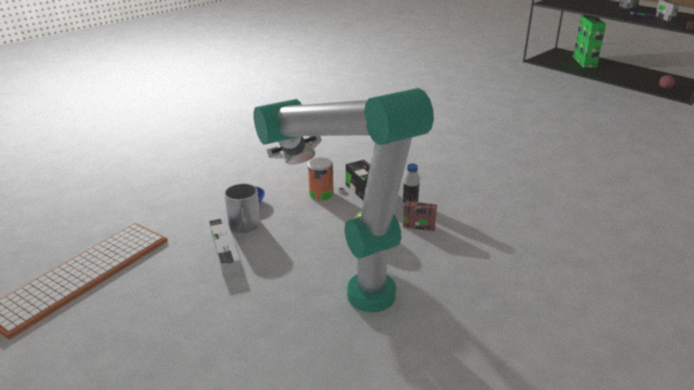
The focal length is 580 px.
Tell me if the keyboard at (74, 278) is nearer to the camera than 0.76 m.
Answer:
No.
Straight-line distance, the keyboard at (74, 278) to the box at (225, 247)?
Answer:
About 0.36 m.
In this picture, how far from the camera is the mug at (243, 209)?
Answer:
About 1.52 m.
between the spot at (393, 241) and the box at (225, 247) which is further from camera
Answer:
The box at (225, 247).
What is the depth value of the spot at (323, 184)?
Answer:
About 1.69 m.
Please compare the spot at (46, 310) and the spot at (7, 128) and say which is nearer to the camera.
Answer:
The spot at (46, 310).
